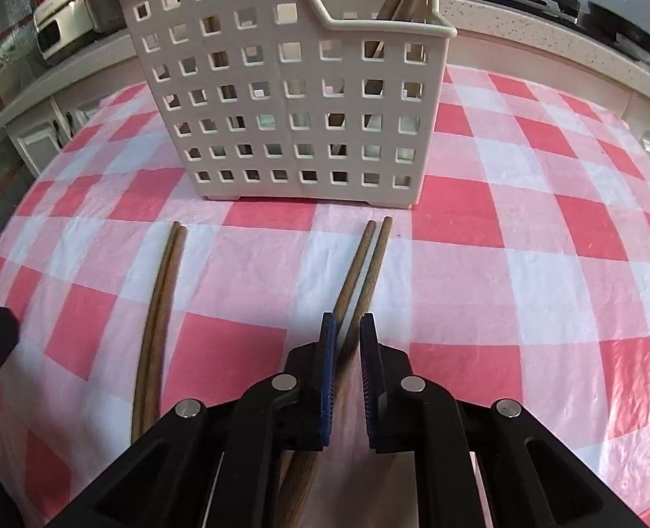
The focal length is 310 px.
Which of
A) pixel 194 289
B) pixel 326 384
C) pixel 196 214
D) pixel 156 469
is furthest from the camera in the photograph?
pixel 196 214

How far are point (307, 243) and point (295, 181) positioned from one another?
36 millimetres

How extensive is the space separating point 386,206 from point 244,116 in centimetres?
9.4

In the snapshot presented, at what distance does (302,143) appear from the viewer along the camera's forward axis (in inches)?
5.72

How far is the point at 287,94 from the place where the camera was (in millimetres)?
122

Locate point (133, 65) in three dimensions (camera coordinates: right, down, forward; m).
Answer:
(-0.323, -0.319, 0.354)

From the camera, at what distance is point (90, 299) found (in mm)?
159

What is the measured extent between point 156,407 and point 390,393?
0.379 ft

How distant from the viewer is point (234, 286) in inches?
6.15

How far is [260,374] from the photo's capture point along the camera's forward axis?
5.14 inches

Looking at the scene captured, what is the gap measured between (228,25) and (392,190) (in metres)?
0.12

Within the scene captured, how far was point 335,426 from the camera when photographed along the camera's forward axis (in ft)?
0.38

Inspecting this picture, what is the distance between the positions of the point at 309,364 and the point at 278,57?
0.385 feet

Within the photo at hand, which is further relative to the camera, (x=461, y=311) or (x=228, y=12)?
(x=461, y=311)

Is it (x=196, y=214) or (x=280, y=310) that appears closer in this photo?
(x=280, y=310)

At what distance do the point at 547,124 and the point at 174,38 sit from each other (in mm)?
327

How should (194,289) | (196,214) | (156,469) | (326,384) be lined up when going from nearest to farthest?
1. (156,469)
2. (326,384)
3. (194,289)
4. (196,214)

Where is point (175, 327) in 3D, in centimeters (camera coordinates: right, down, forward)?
(-7.8, 3.4, 14.6)

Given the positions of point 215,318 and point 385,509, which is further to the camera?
point 215,318

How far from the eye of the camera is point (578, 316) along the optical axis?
0.12 m

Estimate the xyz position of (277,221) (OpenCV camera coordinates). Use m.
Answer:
(-0.028, -0.025, 0.179)

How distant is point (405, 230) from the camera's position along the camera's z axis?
167 millimetres

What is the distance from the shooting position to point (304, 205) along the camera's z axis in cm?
18.3
